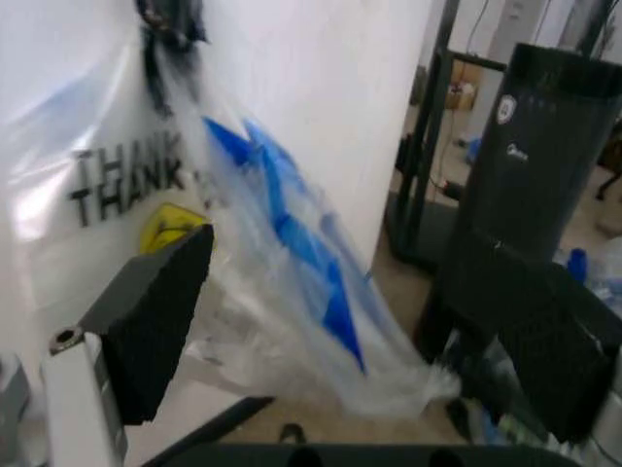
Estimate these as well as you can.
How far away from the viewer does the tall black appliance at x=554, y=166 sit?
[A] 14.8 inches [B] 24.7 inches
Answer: [B] 24.7 inches
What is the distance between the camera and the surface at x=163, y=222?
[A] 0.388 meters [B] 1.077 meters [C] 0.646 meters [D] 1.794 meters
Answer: [A] 0.388 meters
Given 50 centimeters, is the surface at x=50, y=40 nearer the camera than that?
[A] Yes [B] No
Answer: [A] Yes
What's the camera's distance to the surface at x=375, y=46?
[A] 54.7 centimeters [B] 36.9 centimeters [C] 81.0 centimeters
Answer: [A] 54.7 centimeters
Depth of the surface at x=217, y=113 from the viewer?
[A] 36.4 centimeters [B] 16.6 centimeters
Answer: [A] 36.4 centimeters
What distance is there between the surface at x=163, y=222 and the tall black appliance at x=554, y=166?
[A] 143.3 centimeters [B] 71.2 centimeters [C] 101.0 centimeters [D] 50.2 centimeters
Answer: [B] 71.2 centimeters
